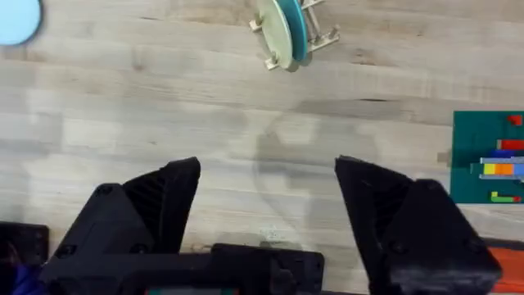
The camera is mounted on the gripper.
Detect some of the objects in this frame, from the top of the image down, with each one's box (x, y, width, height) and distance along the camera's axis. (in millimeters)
- light blue plate: [278, 0, 30, 61]; 401 mm
- beige plate: [258, 0, 35, 69]; 442 mm
- green building block baseplate: [450, 111, 74, 93]; 512 mm
- orange box: [495, 164, 19, 11]; 447 mm

